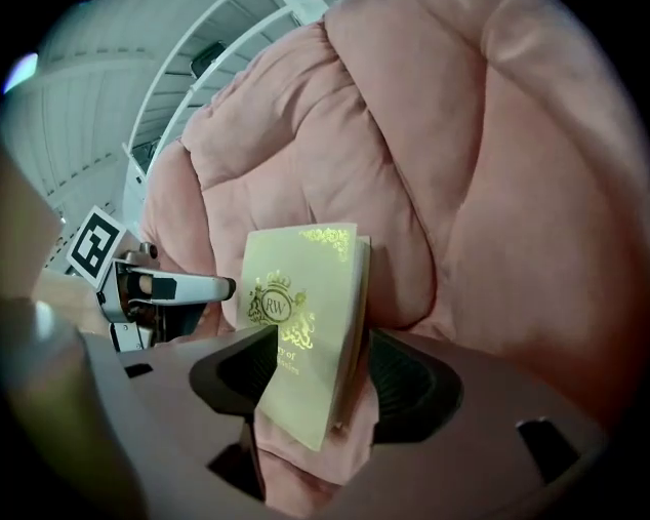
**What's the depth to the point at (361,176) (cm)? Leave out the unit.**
14.2

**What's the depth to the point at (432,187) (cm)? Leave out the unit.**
9.9

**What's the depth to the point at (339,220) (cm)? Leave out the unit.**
16.6

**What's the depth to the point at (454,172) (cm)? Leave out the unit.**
7.7

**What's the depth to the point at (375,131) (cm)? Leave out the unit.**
12.6

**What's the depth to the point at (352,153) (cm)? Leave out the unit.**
14.0

